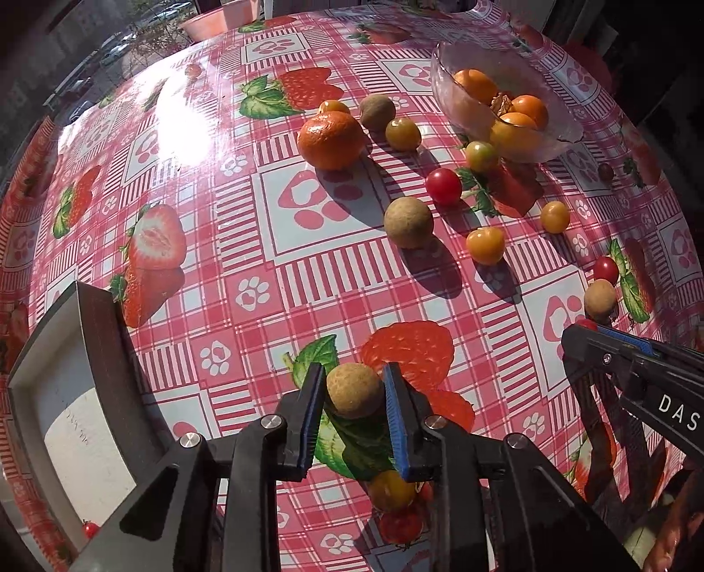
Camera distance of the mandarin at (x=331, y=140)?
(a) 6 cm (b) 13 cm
b
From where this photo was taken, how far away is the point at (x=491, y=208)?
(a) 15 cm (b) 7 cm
a
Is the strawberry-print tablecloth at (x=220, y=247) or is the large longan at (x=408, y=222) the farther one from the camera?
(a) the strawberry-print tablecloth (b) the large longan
a
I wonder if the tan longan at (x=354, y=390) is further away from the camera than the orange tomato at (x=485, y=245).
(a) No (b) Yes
a
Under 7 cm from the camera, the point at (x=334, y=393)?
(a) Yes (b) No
b
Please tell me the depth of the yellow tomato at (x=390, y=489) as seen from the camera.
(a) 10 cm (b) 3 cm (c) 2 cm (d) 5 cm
a
